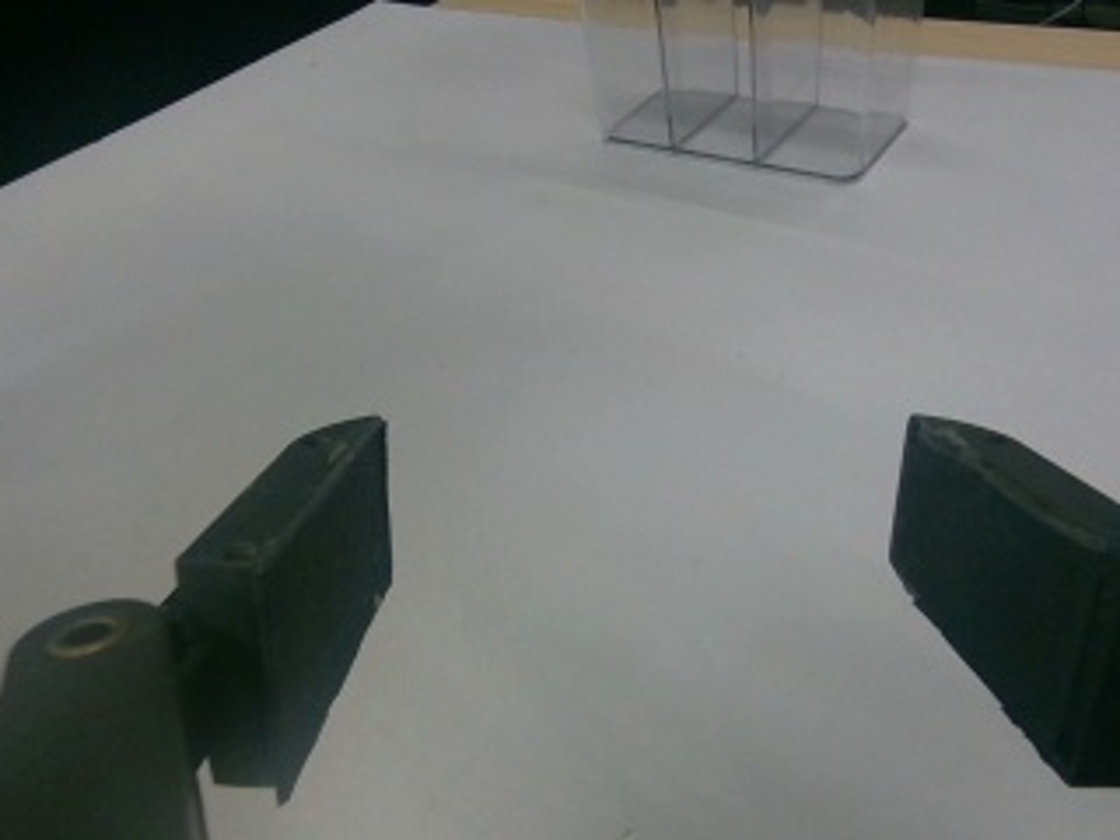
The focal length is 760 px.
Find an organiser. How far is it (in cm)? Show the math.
Pixel: (761, 85)
Opposite edges: (596, 91), (908, 91)
Apparent size = 908 - 596 = 312 px
Physical size ≈ 13.1 cm
Depth = focal length × physical size / apparent size = 760 × 13.1 / 312 = 31.9 cm
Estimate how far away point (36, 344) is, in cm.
32.1
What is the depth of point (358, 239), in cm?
33.6
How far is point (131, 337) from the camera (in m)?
0.313
